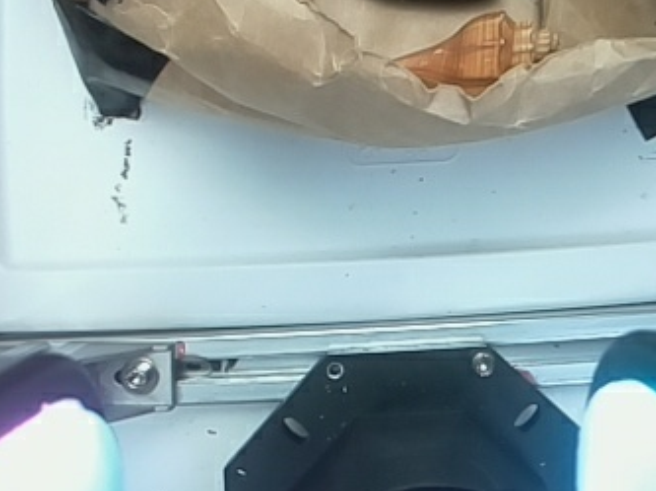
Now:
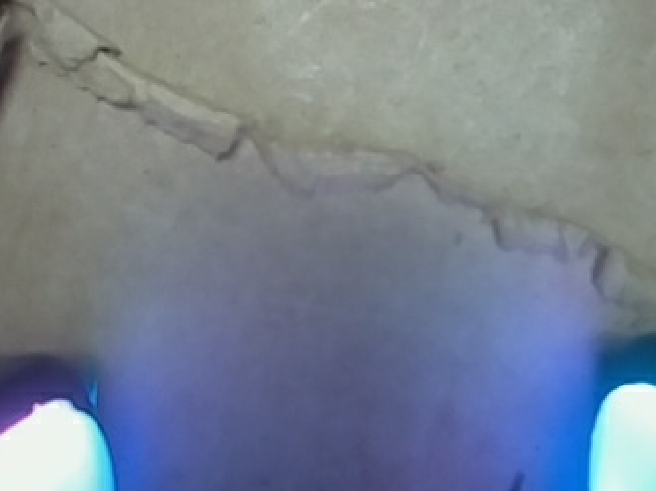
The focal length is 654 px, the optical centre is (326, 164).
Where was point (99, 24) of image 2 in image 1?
out of view
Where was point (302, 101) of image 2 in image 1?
out of view
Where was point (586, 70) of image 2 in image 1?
out of view
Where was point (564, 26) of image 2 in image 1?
out of view
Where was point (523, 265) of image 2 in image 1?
out of view
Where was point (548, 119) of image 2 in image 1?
out of view
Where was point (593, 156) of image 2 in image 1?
out of view
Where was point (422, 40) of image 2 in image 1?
out of view
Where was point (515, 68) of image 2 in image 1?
out of view
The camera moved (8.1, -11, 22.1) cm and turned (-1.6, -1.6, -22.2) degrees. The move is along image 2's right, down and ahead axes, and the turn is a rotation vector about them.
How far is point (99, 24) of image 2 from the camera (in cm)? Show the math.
In image 1: out of view, so can't triangulate
Estimated depth ≈ 6.3 cm
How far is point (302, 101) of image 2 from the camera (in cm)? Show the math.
In image 1: out of view, so can't triangulate
Estimated depth ≈ 6.3 cm
